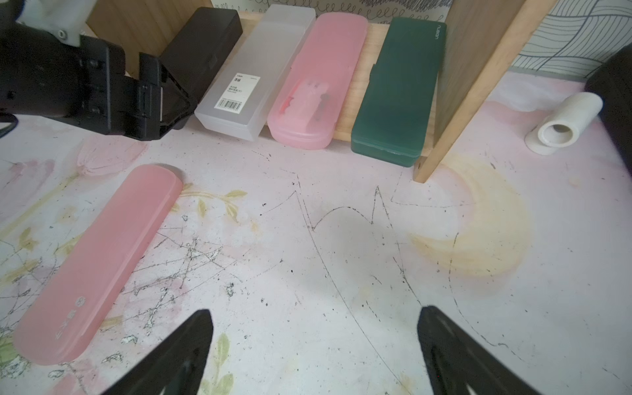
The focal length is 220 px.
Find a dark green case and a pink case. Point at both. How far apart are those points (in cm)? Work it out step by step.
Dark green case: pixel (391, 121), depth ≈ 22.0 cm
Pink case: pixel (58, 325), depth ≈ 22.6 cm
Difference in the image plane ≈ 39.1 cm
Depth difference = 22.6 − 22.0 = 0.6 cm
Distance = √(difference in the image plane² + depth difference²) = √(39.1² + 0.6²) = 39.1 cm
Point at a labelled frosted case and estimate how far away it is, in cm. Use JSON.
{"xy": [233, 109], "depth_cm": 24.1}
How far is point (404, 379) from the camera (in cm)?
20.4
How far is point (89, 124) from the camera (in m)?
0.18
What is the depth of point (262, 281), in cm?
25.0
